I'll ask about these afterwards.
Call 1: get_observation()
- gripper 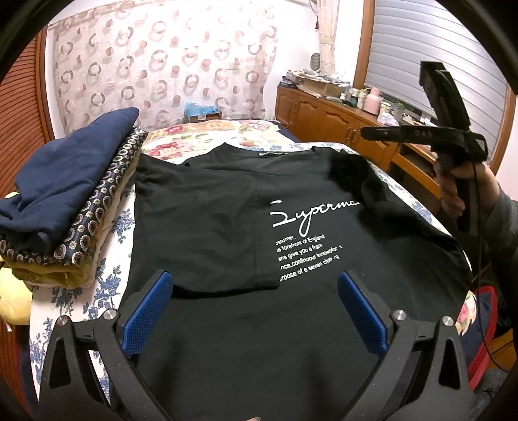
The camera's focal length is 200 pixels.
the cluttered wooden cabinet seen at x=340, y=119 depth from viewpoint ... 52.1 in
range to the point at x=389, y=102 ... 46.8 in
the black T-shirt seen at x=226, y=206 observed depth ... 9.7 in
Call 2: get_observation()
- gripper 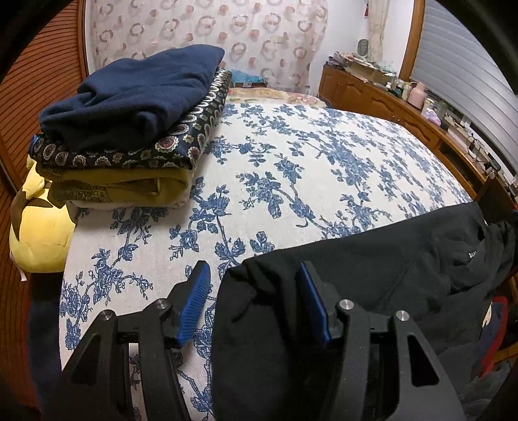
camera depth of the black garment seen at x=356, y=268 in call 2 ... 4.7 in
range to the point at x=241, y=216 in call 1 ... 9.4 in
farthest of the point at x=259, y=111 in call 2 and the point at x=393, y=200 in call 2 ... the point at x=259, y=111 in call 2
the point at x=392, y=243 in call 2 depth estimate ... 5.3 in
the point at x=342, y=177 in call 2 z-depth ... 7.9 in
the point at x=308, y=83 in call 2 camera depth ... 68.7 in
